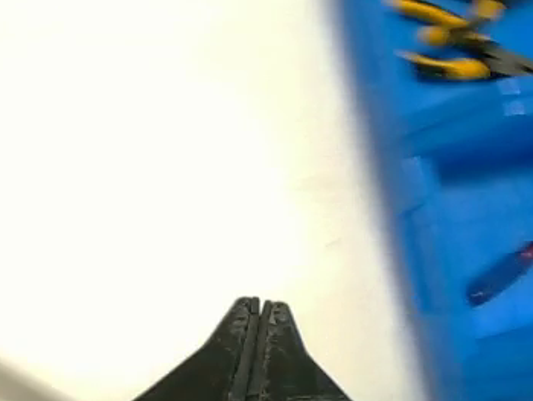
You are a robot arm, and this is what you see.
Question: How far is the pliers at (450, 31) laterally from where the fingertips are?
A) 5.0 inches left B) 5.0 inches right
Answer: B

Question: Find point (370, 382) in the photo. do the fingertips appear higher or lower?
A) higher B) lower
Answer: A

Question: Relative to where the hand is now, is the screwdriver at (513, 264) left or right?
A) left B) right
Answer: B

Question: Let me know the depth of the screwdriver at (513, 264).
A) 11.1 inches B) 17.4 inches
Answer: B

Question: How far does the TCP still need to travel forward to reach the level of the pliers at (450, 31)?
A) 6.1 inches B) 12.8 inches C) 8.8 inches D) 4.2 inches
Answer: B

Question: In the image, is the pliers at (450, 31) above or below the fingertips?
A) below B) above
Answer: B

